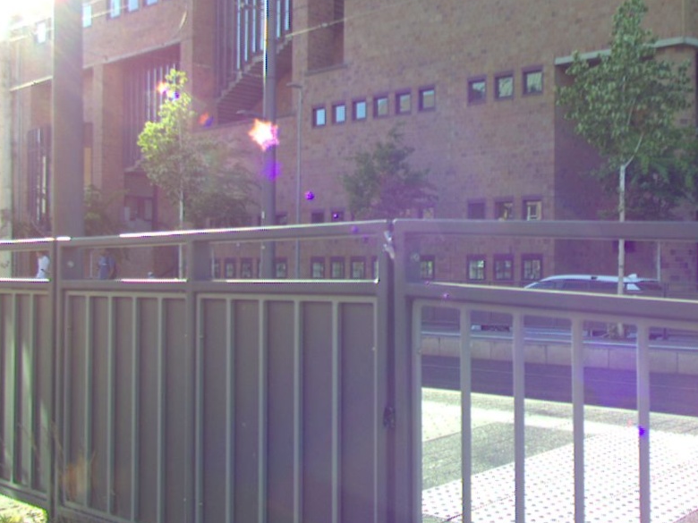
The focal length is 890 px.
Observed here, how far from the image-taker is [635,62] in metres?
14.0

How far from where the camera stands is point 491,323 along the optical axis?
1705 centimetres

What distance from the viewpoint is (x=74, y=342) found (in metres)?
18.5

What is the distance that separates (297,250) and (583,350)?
23.4 m

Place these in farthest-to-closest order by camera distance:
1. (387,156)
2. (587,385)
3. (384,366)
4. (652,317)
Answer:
(387,156) → (652,317) → (384,366) → (587,385)

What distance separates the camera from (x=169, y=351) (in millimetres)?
16298

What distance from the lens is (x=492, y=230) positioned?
3179 cm

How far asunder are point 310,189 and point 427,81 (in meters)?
7.51

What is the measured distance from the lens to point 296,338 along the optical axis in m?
16.6

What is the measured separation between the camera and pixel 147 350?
1638 cm

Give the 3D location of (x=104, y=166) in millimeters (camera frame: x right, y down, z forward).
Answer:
(-13622, -5185, 50728)

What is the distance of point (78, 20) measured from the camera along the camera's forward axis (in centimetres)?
314

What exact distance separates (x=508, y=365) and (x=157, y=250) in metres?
36.0

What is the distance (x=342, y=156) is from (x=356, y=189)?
5.91 meters

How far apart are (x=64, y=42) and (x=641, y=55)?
12587 millimetres

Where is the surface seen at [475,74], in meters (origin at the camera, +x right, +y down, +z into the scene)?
(4.66, -6.64, 32.42)

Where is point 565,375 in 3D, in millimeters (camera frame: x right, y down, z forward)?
(2939, 1511, 11945)

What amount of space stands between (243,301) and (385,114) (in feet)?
51.2

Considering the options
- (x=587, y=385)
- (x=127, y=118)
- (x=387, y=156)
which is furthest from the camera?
(x=127, y=118)

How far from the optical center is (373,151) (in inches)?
1417

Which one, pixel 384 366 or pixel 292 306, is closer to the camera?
pixel 384 366

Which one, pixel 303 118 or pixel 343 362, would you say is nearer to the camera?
pixel 343 362
